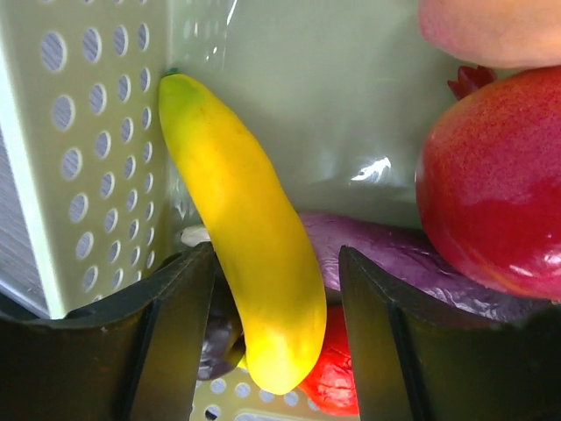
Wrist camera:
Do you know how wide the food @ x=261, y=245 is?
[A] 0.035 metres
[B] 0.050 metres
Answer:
A
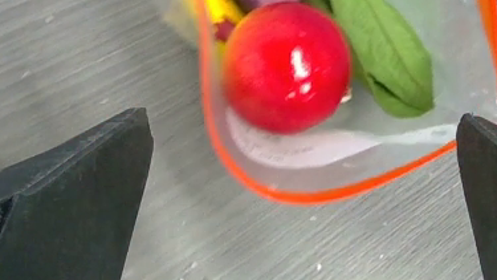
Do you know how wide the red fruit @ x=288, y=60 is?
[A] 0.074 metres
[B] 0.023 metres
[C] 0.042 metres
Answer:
A
